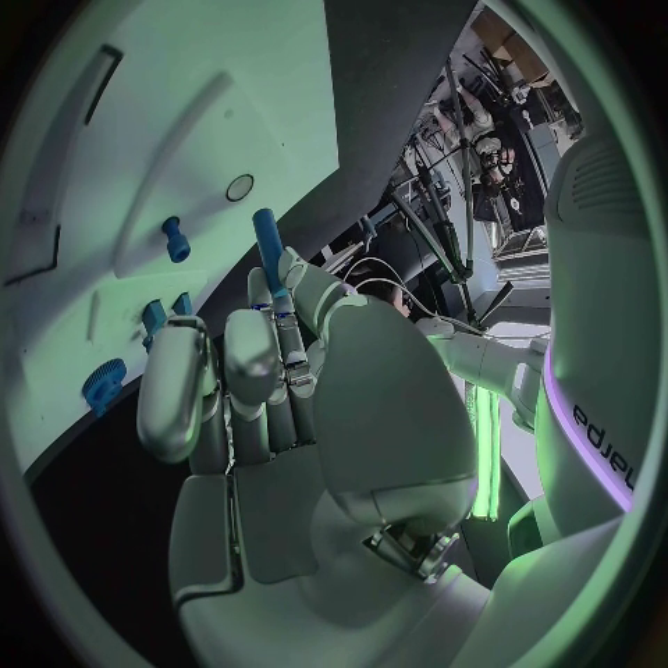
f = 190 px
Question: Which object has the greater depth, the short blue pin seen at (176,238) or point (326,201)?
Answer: point (326,201)

